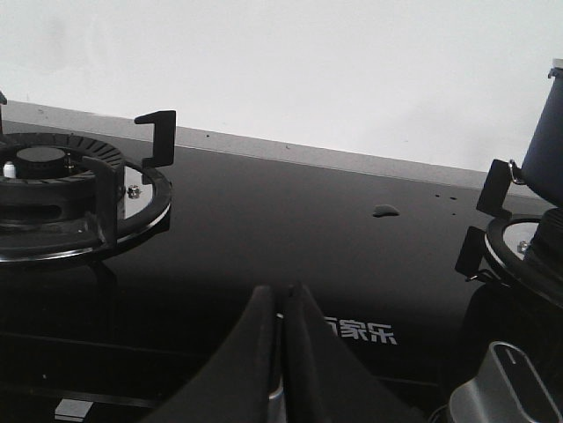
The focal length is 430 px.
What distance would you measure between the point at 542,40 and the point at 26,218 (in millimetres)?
565

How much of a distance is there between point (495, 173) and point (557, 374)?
191mm

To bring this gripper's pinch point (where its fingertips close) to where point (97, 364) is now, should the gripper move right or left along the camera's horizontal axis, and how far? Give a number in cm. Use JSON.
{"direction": "left", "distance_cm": 8.2}

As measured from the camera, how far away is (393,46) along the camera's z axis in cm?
52.1

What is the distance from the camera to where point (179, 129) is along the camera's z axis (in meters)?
0.545

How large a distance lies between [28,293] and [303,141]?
15.32 inches

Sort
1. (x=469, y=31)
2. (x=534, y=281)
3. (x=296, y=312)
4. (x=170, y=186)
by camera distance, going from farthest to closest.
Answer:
(x=469, y=31) → (x=170, y=186) → (x=534, y=281) → (x=296, y=312)

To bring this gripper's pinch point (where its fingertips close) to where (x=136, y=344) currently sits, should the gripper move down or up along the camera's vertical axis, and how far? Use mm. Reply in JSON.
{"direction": "down", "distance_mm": 39}

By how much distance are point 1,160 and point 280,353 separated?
0.878ft

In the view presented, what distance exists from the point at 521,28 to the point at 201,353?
519mm

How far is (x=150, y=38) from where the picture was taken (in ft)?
1.685

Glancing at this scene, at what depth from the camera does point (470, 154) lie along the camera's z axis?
57.3 cm

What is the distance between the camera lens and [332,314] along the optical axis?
0.823 ft

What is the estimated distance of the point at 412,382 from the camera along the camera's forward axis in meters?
0.211

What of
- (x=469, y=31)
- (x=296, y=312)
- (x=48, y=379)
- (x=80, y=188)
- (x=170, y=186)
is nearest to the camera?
(x=296, y=312)

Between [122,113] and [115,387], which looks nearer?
[115,387]

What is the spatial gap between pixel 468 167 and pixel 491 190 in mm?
205

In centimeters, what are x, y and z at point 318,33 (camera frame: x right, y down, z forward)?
(4.3, -18.9, 51.5)

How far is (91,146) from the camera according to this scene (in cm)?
34.3

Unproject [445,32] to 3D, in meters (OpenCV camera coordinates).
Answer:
(0.193, -0.191, 0.516)

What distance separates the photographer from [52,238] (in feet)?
0.879

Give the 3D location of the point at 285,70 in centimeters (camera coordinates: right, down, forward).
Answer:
(0.4, -15.0, 53.0)

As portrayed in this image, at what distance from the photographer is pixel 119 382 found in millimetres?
189

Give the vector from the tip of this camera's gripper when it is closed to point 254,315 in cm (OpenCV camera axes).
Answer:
(-0.6, -0.6, -2.1)

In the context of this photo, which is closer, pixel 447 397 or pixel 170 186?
pixel 447 397

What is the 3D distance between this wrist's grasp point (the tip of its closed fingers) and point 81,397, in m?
0.115
